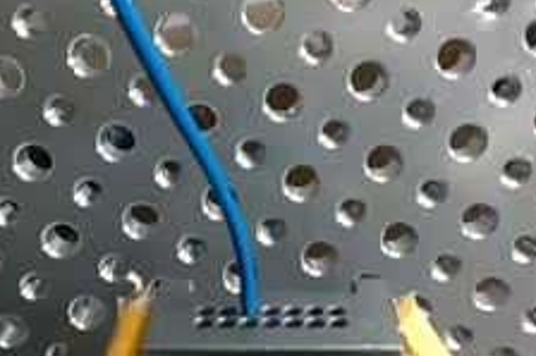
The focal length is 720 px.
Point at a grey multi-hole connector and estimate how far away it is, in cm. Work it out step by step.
Position in the image: (317, 350)
Endpoints: (141, 346), (400, 340)
Span in the image = √((400 − 141)² + (346 − 340)²) = 259 px
True span ≈ 4.1 cm
Depth = focal length × true span ÷ span in the image = 720 × 4.1 ÷ 259 = 11.4 cm
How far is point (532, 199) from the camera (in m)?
0.18
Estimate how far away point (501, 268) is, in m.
0.18
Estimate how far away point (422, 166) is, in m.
0.17
